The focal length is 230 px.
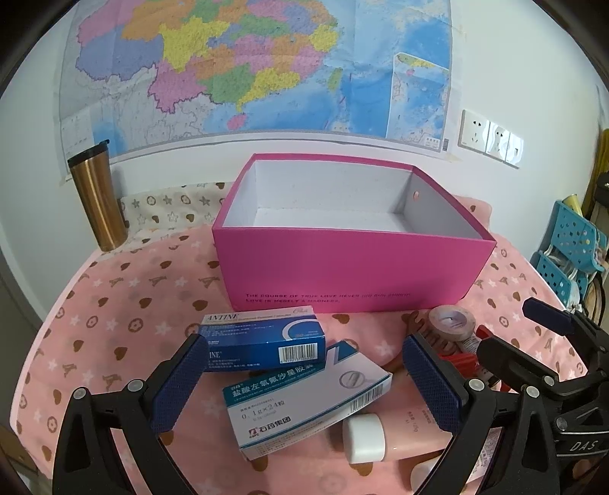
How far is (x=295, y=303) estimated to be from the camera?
0.239 m

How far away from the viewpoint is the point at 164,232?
373 mm

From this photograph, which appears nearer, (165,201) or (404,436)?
(404,436)

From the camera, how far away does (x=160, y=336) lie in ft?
0.688

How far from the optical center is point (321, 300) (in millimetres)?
235

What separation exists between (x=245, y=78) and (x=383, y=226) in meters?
0.360

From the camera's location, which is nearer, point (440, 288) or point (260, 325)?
point (260, 325)

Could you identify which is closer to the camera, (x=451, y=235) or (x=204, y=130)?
(x=451, y=235)

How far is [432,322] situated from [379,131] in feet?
1.119

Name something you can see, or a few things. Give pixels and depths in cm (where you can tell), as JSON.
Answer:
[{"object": "white-and-teal carton", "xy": [304, 396], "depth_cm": 14.9}, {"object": "gold travel mug", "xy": [97, 198]}, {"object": "dark blue medicine carton", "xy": [263, 342], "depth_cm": 16.9}, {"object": "tape roll", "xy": [450, 324], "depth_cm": 23.1}, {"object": "empty pink box", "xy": [353, 266], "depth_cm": 20.5}, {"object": "blue perforated rack", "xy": [571, 251]}]

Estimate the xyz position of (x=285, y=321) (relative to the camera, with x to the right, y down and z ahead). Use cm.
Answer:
(-1.7, 4.7, 20.1)

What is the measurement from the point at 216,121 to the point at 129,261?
0.928 ft

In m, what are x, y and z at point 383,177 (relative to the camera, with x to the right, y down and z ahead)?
(0.140, -0.160, 0.384)

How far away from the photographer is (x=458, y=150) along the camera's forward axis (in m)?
0.380

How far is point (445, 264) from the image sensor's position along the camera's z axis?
209 millimetres

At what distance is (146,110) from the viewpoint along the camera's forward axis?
295 millimetres

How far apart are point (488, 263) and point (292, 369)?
385mm

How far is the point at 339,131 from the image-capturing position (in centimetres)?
36.7
